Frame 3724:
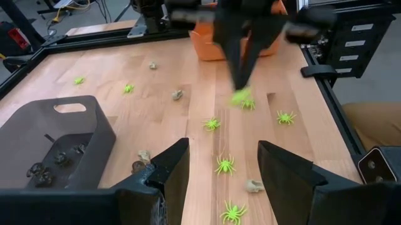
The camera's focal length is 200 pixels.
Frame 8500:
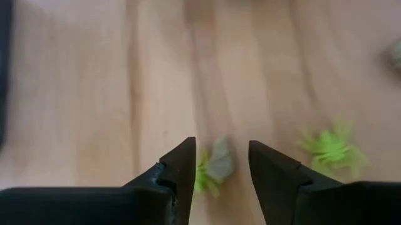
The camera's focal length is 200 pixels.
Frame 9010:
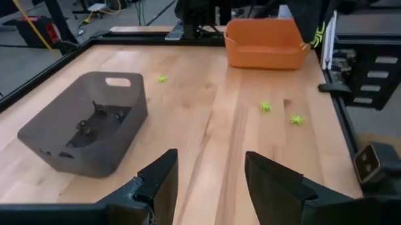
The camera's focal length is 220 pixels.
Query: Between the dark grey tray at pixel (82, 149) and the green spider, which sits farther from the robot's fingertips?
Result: The green spider
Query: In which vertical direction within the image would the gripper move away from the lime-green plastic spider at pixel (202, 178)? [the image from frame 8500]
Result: Up
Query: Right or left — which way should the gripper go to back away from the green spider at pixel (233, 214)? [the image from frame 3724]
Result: Left
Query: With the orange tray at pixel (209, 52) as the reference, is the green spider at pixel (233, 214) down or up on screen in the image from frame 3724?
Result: Down
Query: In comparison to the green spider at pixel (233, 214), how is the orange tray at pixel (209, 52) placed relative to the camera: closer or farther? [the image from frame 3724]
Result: Farther
